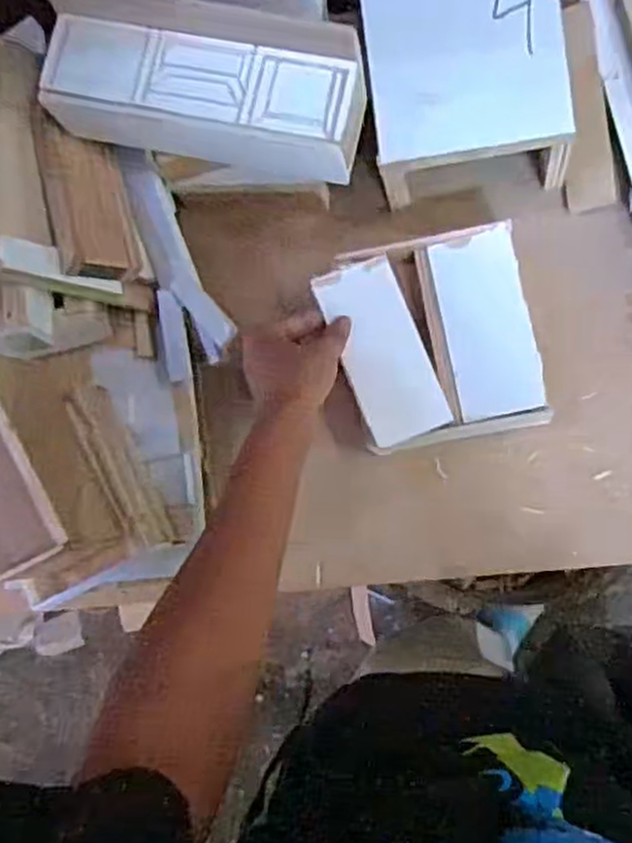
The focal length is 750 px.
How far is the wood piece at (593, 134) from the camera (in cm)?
66.2
